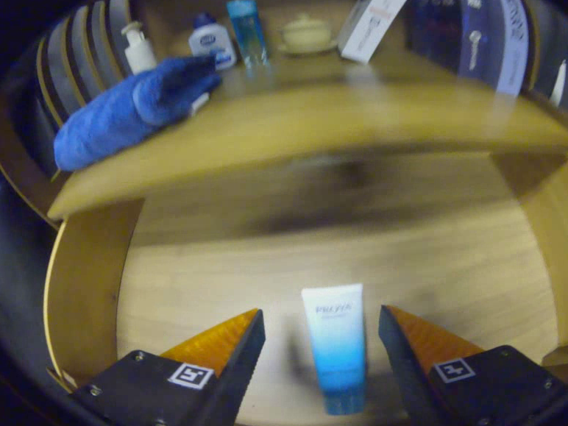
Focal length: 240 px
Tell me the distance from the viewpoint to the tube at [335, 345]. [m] ~0.150 m
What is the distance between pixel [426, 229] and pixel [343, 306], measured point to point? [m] ~0.116 m
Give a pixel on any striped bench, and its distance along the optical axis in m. No striped bench in view, so I can't say.
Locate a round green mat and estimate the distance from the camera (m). This photo doesn't show any round green mat.
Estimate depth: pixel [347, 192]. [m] ~0.245 m
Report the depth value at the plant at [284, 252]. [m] This image doesn't seem to have a plant in it.
